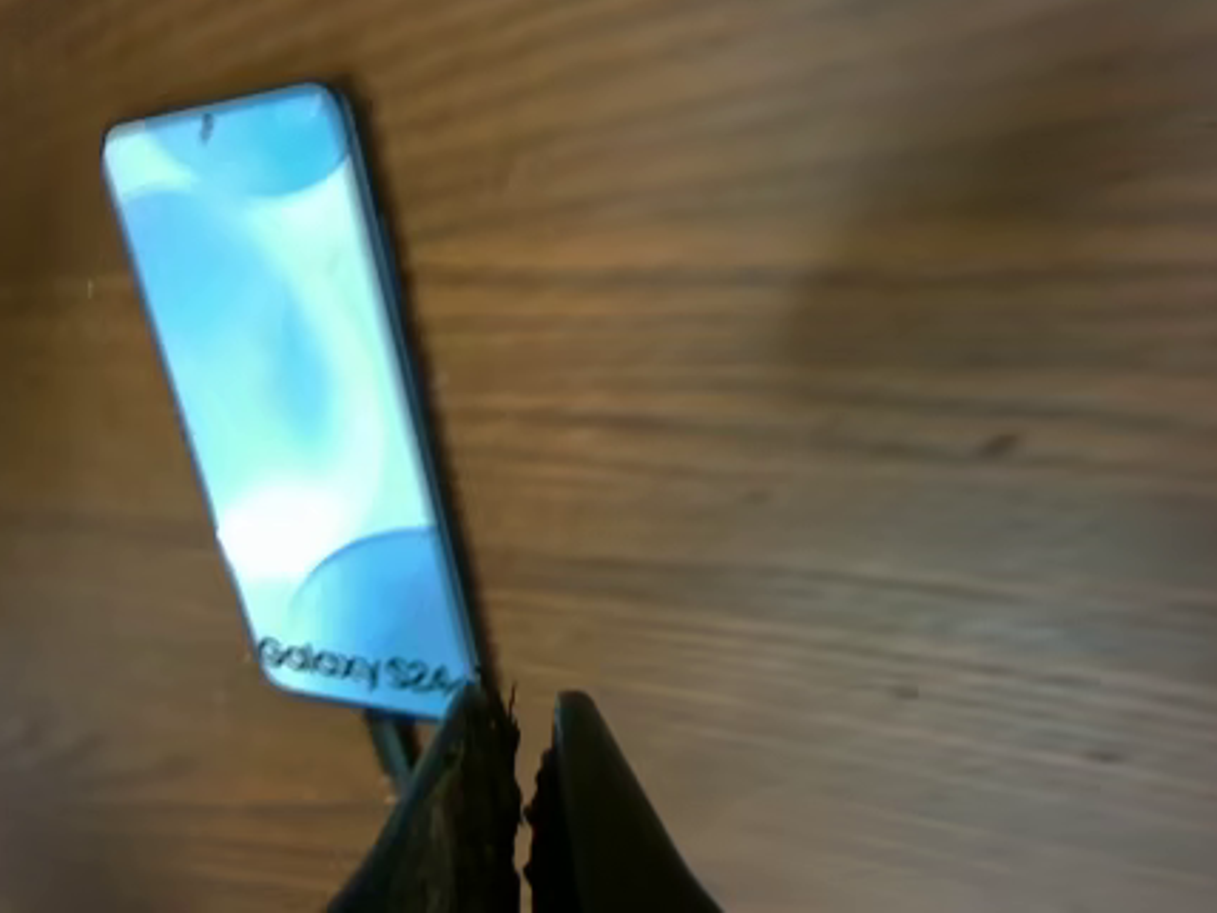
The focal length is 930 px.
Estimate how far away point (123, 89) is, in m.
0.220
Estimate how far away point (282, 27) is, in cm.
19.6
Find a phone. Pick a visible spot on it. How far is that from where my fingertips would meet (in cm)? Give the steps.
Where the fingertips would meet: pixel (544, 736), depth ≈ 9.5 cm
Phone: pixel (243, 186), depth ≈ 20.4 cm
Ahead = object depth − fingertip depth = 20.4 − 9.5 = 10.9 cm
Right of the fingertips ≈ -6.7 cm
Down from the fingertips ≈ -8.1 cm
Total distance = √(ahead² + right² + down²) = √(10.9² + (-6.7)² + (-8.1)²) = 15.1 cm
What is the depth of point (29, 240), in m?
0.253
